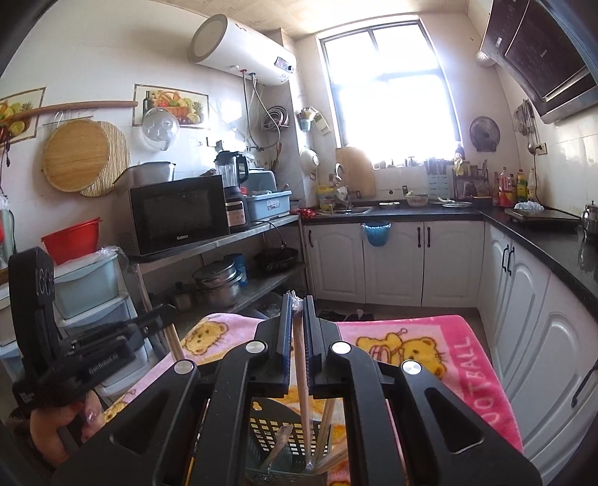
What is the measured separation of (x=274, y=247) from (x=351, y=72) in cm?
186.1

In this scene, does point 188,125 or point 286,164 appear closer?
point 188,125

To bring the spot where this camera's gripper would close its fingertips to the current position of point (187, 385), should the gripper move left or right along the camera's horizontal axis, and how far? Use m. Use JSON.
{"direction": "left", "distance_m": 0.036}

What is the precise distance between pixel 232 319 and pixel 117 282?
47.2 centimetres

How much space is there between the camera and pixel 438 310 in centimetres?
130.5

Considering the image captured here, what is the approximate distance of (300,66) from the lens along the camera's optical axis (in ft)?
6.00

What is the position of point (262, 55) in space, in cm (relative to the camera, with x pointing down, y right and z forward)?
(-137.9, -24.4, 121.7)

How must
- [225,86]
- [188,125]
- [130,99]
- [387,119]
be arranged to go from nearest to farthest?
[130,99], [188,125], [225,86], [387,119]

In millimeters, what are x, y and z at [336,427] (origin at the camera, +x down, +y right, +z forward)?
(300, 67, 289)

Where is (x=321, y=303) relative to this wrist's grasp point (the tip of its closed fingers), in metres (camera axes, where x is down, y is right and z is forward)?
(0.409, 0.190, 1.616)

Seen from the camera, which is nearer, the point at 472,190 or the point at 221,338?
the point at 221,338

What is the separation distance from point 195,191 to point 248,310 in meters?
0.71

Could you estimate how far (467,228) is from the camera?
3.547 ft

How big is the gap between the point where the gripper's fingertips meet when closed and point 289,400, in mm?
345

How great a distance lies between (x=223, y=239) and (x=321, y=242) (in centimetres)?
78.4

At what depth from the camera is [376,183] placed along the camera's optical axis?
1850 mm

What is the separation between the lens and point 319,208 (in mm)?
2034

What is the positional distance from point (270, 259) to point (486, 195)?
1.68 m

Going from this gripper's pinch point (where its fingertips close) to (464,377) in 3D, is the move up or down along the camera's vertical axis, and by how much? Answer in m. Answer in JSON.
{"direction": "down", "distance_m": 0.218}

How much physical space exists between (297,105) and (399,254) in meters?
1.51

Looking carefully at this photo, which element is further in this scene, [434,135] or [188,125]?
[434,135]

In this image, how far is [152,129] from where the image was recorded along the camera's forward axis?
3.188 ft

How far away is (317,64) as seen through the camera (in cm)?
176.5

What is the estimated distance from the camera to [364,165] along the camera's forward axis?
1.83m

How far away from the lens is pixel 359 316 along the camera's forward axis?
60.34 inches

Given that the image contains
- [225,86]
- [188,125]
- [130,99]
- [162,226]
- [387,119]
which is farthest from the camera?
[387,119]

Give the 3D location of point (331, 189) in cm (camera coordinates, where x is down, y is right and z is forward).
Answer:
(-49.1, 30.3, 193.0)
